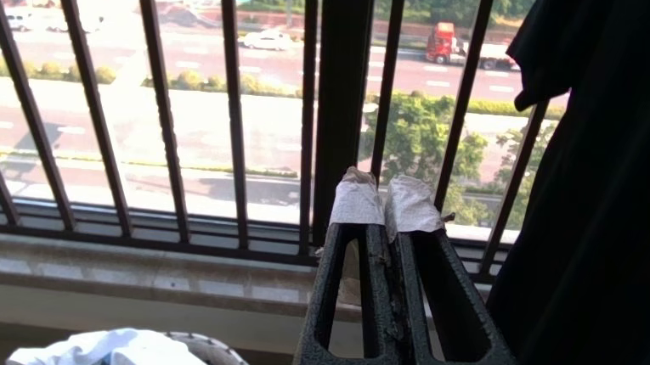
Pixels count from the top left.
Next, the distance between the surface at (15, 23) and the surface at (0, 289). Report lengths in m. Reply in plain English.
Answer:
That's roughly 0.610 m.
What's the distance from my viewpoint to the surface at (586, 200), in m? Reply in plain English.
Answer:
Estimated at 0.515 m.
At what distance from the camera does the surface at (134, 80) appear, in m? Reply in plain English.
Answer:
That's 0.985 m.
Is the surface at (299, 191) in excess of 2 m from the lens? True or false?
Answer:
False.
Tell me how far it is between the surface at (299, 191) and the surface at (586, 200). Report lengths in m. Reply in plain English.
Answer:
Best guess: 0.694 m.
